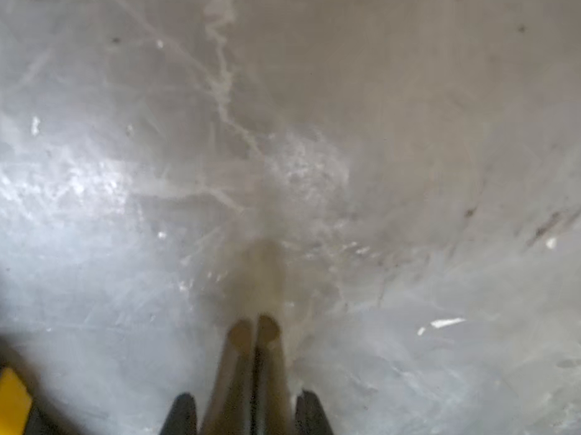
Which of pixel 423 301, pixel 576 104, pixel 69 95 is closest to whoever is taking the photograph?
pixel 69 95

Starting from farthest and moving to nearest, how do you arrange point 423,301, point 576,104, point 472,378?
point 472,378
point 423,301
point 576,104

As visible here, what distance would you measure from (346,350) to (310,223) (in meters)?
0.048

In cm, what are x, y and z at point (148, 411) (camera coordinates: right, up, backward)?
(-4.4, -5.4, -12.8)

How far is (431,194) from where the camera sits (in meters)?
0.097

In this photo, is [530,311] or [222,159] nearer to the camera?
[222,159]

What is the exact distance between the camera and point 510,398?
158 mm

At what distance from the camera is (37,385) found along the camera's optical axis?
11.2 cm

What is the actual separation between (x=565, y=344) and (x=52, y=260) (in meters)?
0.148

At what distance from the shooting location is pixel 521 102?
0.087 metres

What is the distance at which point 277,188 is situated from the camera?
0.089 m

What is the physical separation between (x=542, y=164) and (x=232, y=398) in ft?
0.261

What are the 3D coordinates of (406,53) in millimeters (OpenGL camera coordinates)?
(21, 28, -77)

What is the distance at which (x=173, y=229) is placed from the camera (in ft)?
0.295

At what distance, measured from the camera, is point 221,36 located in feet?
0.224

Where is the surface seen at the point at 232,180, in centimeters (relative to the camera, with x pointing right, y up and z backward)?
(-1.2, 0.7, -8.6)

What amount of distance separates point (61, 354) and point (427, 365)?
10.6 cm

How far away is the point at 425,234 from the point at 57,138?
83mm

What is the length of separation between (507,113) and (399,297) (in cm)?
5.0

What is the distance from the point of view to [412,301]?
11.9 cm

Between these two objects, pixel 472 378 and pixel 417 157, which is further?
pixel 472 378

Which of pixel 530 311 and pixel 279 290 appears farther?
pixel 530 311

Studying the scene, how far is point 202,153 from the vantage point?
3.18 inches
